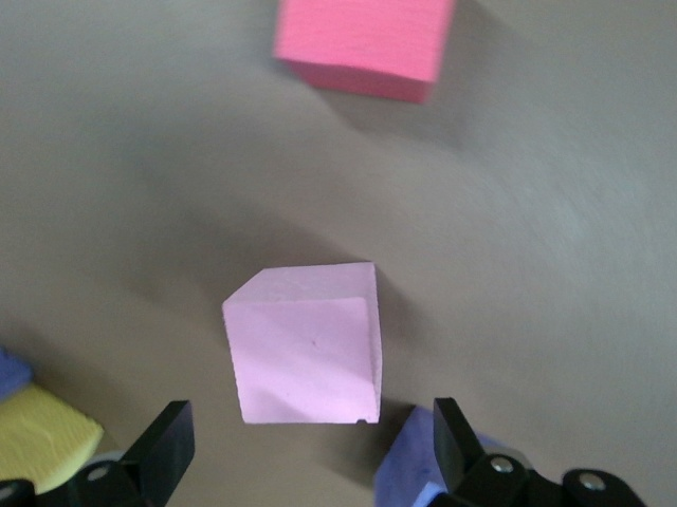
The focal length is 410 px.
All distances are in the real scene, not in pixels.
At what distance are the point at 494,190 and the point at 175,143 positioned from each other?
0.17 m

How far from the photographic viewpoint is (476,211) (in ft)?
0.69

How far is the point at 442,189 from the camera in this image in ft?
0.69

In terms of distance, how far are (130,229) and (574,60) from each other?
24.8 centimetres

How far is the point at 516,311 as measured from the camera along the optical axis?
21.9 centimetres

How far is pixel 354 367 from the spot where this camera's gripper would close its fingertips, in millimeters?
22

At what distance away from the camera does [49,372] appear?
0.27m

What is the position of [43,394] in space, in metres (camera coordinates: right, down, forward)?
(-0.196, 0.092, 0.267)

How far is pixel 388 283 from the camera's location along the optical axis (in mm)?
225

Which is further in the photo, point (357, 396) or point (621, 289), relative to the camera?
point (621, 289)

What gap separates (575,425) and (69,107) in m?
0.34

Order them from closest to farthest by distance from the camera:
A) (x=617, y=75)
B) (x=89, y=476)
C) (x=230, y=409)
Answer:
(x=89, y=476), (x=617, y=75), (x=230, y=409)

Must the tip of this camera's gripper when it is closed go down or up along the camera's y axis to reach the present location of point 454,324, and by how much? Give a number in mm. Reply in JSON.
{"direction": "up", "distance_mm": 21}

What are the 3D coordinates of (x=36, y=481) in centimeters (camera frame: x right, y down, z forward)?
(-16.8, 12.5, 22.4)

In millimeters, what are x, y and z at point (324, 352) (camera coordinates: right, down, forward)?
(-7, 39, 166)

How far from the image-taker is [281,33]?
5.78 inches

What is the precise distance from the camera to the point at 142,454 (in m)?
0.11

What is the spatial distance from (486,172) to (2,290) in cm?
29.9

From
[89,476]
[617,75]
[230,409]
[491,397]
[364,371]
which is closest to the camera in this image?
[89,476]

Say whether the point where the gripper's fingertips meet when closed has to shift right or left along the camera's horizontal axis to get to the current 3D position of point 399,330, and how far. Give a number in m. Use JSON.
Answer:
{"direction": "right", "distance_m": 0.043}

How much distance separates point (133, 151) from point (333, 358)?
161mm

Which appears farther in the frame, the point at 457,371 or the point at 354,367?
the point at 457,371

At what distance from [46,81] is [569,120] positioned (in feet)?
0.91

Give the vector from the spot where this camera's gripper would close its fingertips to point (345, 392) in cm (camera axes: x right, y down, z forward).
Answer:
(1.3, -0.3, 0.5)

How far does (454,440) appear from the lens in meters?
0.12

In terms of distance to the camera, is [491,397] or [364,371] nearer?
[364,371]

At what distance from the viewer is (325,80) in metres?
0.19
